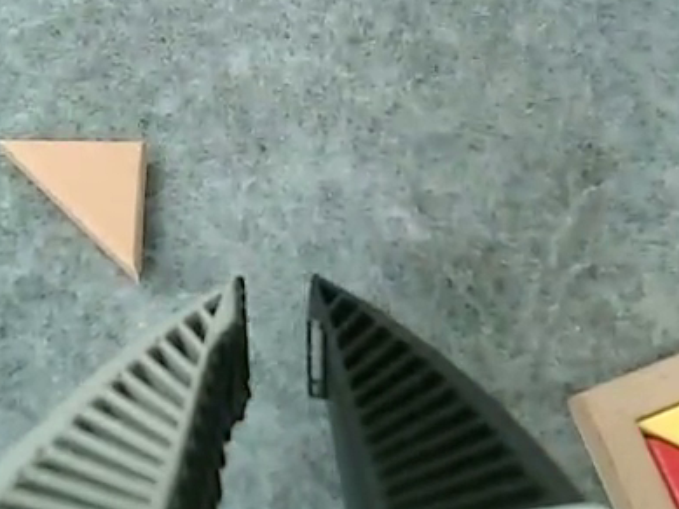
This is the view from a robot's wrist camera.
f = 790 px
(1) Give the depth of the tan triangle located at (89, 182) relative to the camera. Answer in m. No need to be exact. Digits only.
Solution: 0.19
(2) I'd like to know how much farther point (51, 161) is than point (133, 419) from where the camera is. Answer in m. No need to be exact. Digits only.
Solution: 0.09
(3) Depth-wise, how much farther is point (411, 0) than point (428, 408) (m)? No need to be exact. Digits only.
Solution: 0.11
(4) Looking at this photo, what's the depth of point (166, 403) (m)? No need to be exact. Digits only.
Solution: 0.10
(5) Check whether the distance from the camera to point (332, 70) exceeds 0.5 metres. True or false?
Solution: False
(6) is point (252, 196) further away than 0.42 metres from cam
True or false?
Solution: False
